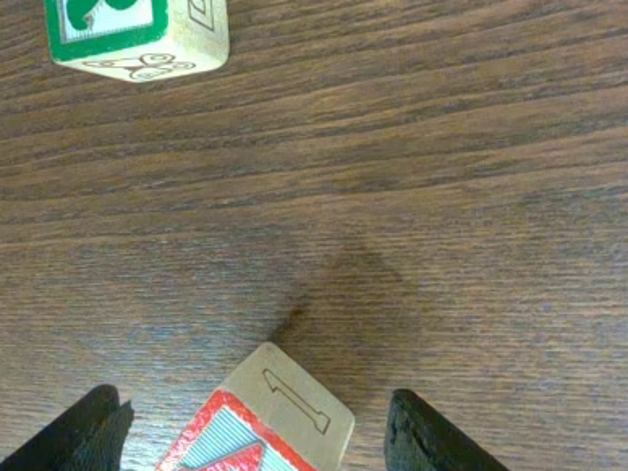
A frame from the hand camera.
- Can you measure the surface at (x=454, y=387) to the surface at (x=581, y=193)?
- Close to 5.1 centimetres.
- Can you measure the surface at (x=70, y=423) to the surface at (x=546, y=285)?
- Close to 9.8 centimetres.
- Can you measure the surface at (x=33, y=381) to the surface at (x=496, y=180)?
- Close to 14.6 centimetres.
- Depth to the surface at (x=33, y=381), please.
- The camera is 15.8 centimetres from the surface at (x=33, y=381).
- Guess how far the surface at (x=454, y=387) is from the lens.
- It's roughly 12.7 centimetres from the lens.
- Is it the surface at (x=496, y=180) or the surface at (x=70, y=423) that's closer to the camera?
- Going with the surface at (x=70, y=423).
